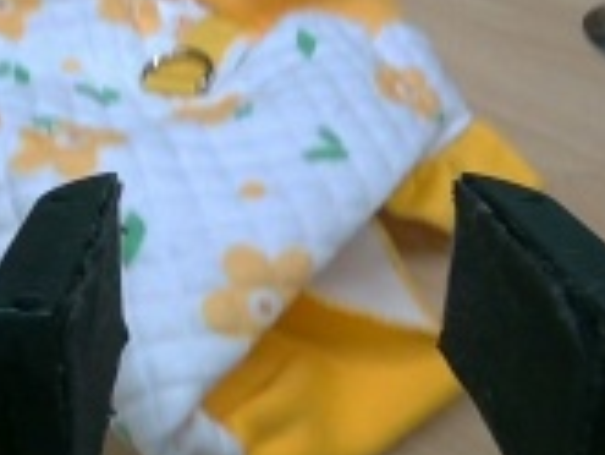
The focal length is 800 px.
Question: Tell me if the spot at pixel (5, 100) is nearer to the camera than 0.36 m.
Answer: Yes.

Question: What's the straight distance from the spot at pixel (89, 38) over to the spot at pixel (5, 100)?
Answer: Approximately 4.5 cm.

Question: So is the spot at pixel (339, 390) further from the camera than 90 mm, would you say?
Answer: Yes.

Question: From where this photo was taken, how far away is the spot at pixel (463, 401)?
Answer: Approximately 22.3 cm.

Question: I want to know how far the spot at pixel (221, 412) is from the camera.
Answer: Approximately 19.0 cm.

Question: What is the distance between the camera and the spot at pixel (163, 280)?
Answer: Approximately 18.4 cm.

